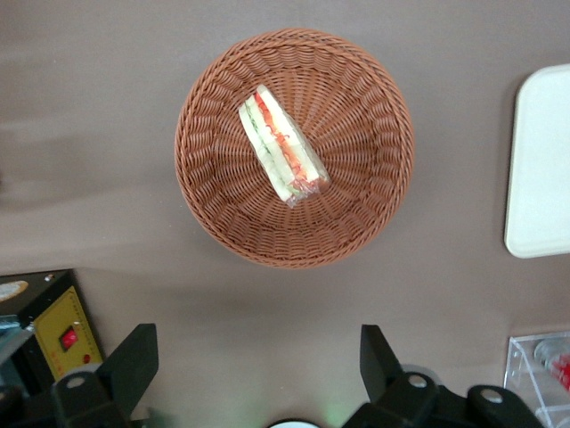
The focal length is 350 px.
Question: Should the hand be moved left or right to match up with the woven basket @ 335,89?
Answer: right

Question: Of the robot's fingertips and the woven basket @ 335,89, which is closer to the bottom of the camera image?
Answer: the robot's fingertips

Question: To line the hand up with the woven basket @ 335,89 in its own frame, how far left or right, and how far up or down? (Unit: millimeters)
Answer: 74 right, 167 up

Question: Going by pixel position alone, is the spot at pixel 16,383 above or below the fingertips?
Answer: below

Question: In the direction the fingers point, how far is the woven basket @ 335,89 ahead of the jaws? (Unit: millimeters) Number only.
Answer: 299

